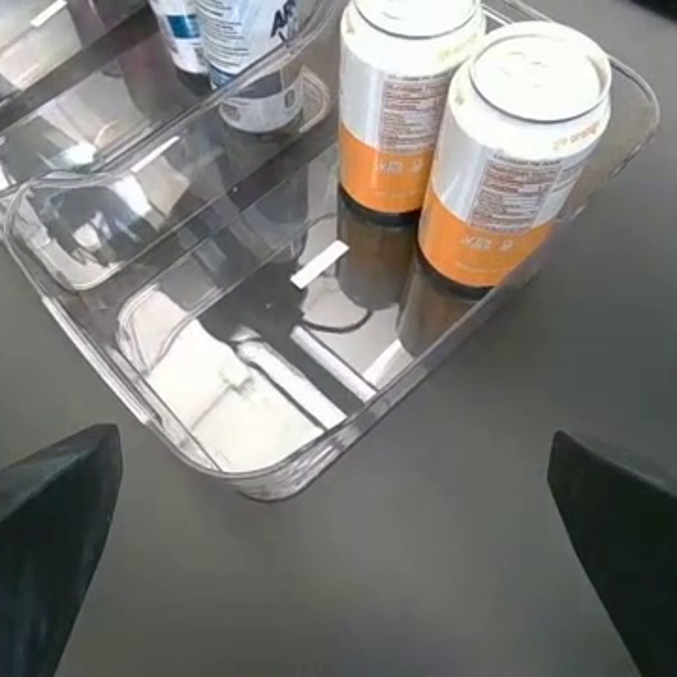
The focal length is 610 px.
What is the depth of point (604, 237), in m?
0.358
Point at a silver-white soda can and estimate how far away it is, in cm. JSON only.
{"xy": [527, 111], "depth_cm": 23.7}
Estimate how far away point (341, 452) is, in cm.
31.5
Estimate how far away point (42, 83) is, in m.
0.440
